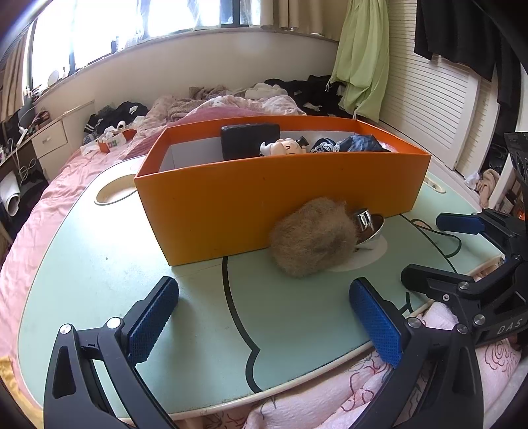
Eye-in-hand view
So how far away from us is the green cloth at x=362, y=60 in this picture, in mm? 686 millimeters
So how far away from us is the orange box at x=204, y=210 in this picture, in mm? 107 millimeters
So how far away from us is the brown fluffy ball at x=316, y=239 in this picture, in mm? 107 millimeters
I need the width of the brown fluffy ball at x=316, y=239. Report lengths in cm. 5.1 centimeters
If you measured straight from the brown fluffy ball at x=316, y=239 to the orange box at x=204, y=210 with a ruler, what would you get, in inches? 2.5 inches
